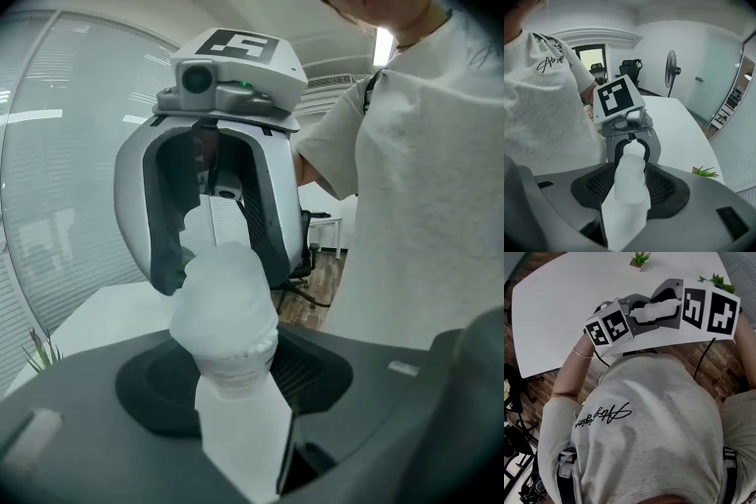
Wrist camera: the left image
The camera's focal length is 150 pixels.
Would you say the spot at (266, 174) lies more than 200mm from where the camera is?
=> Nope
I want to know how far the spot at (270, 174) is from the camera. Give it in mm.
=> 93
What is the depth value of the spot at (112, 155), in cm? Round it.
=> 40
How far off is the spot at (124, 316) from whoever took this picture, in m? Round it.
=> 0.29
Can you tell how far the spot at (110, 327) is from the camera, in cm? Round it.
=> 25
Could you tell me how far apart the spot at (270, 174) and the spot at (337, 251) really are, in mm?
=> 3298
